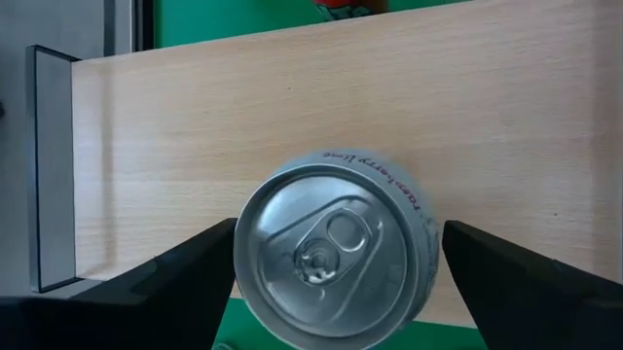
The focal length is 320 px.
Out of the point at column 212, row 327 and the point at column 542, row 125, which one is the farther away?
A. the point at column 212, row 327
B. the point at column 542, row 125

B. the point at column 542, row 125

camera to the point at column 184, row 154 distance pls
A. 117.5 cm
B. 53.8 cm
C. 24.6 cm

C. 24.6 cm

Is it the case that the point at column 264, row 95 is closer to the camera than the point at column 504, row 175?
A. Yes
B. No

B. No

How far are the point at column 542, row 125 and the point at column 212, row 327 from each other?
A. 19.2 cm
B. 29.9 cm

A. 19.2 cm

What distance is there between the point at column 361, row 138 and the point at column 504, row 175?
A. 5.3 cm
B. 8.6 cm
C. 3.2 cm
D. 14.1 cm

B. 8.6 cm

Say the depth of the point at column 556, row 134.
A. 17.3 cm
B. 9.9 cm

A. 17.3 cm

i need the depth for the point at column 361, row 138
A. 4.8 cm
B. 9.9 cm
C. 20.5 cm

C. 20.5 cm

